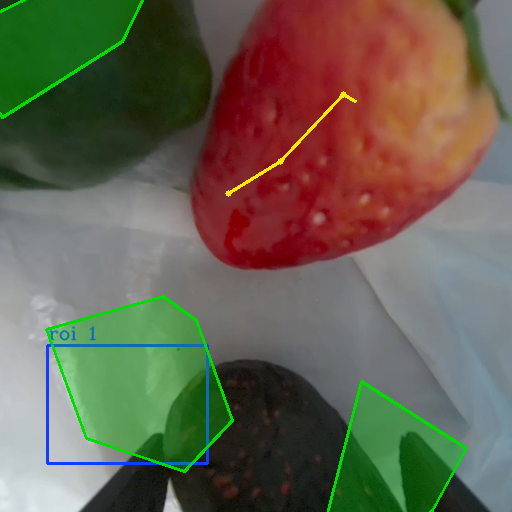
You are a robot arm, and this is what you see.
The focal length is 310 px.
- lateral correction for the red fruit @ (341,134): Right
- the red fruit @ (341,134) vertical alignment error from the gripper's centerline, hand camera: 8 cm up
